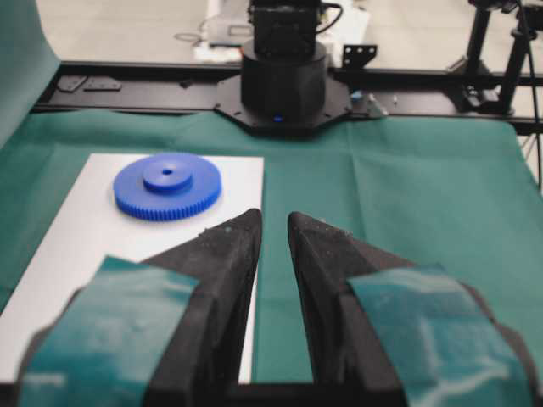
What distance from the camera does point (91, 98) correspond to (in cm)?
75.5

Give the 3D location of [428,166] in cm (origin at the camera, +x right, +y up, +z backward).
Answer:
(20.0, 4.0, -64.6)

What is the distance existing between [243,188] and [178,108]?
0.20 metres

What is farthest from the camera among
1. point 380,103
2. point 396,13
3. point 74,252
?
point 396,13

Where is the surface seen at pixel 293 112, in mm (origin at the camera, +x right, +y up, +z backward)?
(40, 112, -690)

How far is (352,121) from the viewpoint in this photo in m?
0.72

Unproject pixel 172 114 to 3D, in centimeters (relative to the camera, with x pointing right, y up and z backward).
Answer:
(-12.0, 11.4, -72.5)

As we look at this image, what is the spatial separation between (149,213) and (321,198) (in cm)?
18.4

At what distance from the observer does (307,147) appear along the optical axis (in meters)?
0.68

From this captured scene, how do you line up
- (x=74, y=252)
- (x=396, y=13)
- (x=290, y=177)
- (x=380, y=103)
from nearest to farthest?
(x=74, y=252) < (x=290, y=177) < (x=380, y=103) < (x=396, y=13)

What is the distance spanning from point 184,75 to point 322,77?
236mm

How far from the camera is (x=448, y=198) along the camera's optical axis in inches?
23.39

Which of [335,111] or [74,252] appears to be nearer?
[74,252]

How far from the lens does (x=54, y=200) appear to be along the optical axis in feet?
1.91

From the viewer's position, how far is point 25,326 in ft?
1.41

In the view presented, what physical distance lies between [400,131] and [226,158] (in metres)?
0.23

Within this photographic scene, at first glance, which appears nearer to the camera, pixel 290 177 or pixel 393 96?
pixel 290 177

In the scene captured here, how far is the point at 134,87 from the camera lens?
790 mm

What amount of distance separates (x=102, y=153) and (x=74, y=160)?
0.03 metres

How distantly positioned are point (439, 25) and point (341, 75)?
1714 mm

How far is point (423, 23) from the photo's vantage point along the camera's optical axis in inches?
91.87

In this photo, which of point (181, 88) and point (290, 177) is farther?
point (181, 88)

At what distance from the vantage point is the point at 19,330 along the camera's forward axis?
42.6 centimetres
